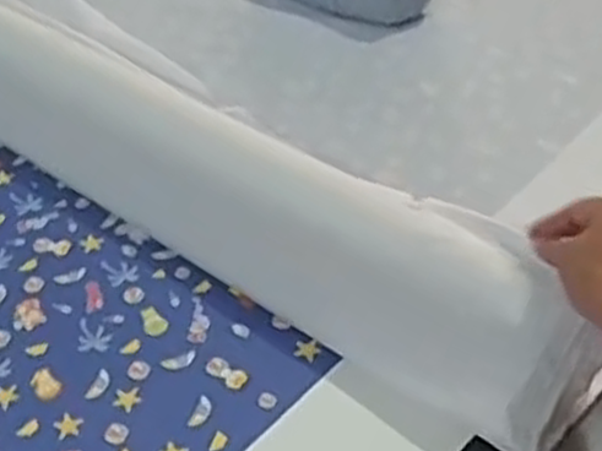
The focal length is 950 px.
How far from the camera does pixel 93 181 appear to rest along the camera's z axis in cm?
93.0

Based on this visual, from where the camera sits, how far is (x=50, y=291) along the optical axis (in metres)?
0.874

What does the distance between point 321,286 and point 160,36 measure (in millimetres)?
535

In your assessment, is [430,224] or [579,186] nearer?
[430,224]

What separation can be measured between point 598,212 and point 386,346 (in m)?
0.201

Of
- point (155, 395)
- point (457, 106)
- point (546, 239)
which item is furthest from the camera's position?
point (457, 106)

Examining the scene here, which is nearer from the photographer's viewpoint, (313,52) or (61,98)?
(61,98)

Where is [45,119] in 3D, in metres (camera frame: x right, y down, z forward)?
(-0.265, -0.110, 0.960)

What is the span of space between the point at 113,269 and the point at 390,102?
0.380 meters

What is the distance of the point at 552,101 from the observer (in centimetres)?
106.6

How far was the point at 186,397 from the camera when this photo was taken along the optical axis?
78.3 centimetres

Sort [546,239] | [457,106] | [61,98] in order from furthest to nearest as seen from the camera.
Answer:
[457,106], [61,98], [546,239]

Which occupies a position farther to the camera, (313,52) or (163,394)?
(313,52)

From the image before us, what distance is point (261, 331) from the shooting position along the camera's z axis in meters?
0.835

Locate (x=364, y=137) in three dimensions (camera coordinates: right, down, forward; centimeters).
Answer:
(7.1, -9.9, 106.8)

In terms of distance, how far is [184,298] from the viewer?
865 millimetres

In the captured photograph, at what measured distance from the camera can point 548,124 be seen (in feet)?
3.385

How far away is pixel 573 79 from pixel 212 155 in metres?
0.477

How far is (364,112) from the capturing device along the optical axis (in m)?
1.079

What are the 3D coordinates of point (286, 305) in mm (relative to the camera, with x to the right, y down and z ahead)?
(-13, 69, 828)

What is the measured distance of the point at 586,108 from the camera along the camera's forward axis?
1059 mm

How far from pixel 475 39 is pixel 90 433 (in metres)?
0.694

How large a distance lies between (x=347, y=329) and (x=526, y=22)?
1.914 ft
